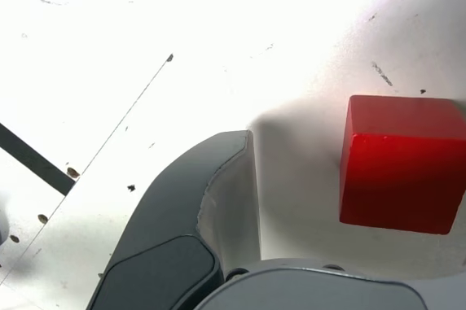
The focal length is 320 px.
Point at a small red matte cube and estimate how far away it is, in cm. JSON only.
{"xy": [406, 163], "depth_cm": 10.6}
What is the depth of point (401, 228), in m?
0.118
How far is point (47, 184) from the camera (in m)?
0.218
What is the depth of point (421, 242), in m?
0.169
